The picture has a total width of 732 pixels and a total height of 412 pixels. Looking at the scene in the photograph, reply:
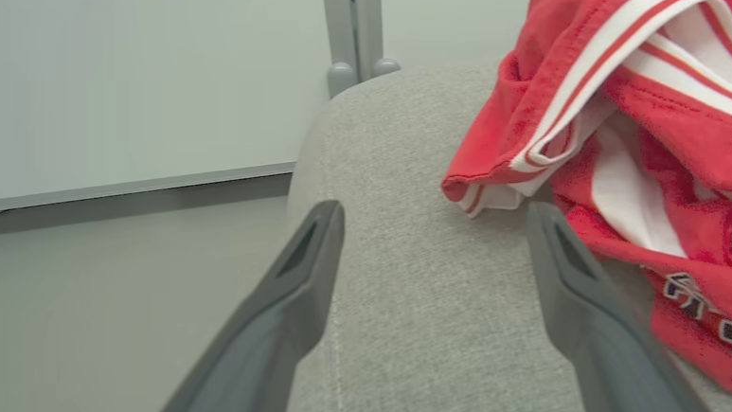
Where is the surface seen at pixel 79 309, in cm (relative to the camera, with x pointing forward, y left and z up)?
(66.7, 38.2, -13.8)

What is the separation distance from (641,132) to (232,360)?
0.595 feet

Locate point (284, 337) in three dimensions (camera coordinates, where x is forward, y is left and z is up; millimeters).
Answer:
(80, 13, -22)

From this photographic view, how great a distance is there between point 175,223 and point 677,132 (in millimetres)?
753

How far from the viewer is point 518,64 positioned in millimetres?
210

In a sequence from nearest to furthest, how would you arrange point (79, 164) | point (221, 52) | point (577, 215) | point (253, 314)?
point (253, 314) < point (577, 215) < point (221, 52) < point (79, 164)

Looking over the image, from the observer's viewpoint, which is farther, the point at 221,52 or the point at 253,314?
the point at 221,52

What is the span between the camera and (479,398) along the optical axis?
16.8 cm

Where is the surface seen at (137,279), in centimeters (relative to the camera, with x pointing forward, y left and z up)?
(69.8, 32.0, -10.4)

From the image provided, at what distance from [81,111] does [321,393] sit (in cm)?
61.9

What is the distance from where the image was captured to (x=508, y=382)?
0.551 feet

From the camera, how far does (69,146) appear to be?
2.264ft

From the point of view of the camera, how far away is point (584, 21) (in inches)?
6.30

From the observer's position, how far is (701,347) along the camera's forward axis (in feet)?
0.484

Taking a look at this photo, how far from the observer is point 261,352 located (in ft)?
0.245

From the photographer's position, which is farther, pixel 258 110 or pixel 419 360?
pixel 258 110

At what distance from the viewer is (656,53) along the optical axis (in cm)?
15.1

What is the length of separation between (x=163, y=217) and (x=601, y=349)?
811mm

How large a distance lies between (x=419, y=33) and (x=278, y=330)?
621 millimetres

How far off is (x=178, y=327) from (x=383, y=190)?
0.470 meters

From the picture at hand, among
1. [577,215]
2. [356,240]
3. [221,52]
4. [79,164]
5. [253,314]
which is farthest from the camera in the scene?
[79,164]

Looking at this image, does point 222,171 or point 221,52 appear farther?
point 222,171

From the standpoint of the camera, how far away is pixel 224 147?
721 millimetres
